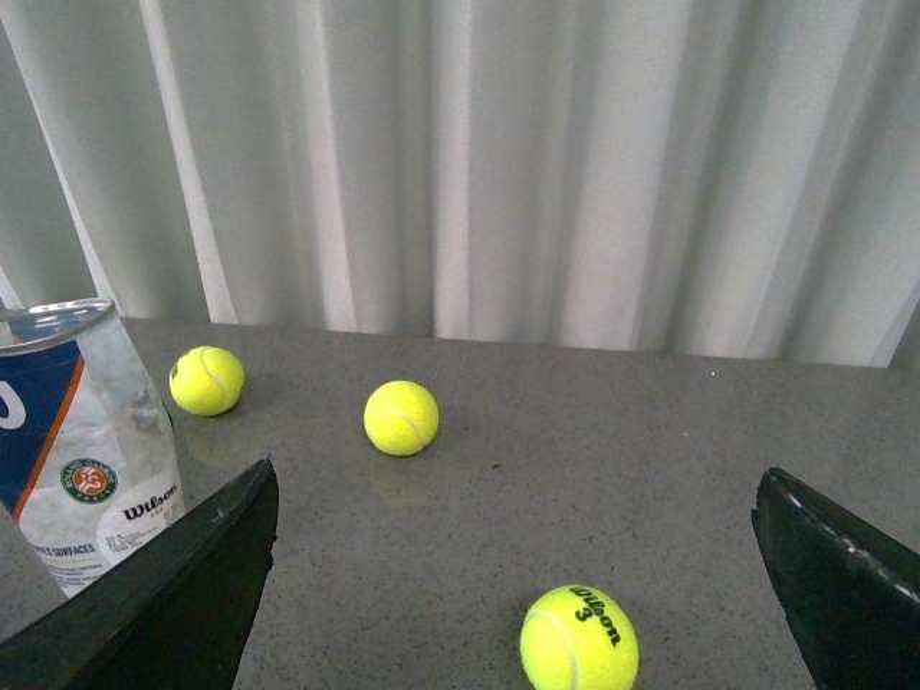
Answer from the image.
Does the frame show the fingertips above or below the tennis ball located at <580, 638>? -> In the frame, the fingertips are above the tennis ball located at <580, 638>.
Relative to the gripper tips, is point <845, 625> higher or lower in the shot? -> Point <845, 625> is lower in the shot.
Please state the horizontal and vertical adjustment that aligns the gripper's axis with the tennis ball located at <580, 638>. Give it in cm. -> Shift 5.5 centimetres right and 21.1 centimetres down.
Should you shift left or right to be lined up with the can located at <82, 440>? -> Should be left.
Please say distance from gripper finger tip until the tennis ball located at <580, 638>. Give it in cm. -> Something like 24.4 centimetres.
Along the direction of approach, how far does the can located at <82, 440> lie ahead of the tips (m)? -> Roughly 0.150 metres.
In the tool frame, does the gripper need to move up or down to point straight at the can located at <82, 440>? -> Move the gripper down.
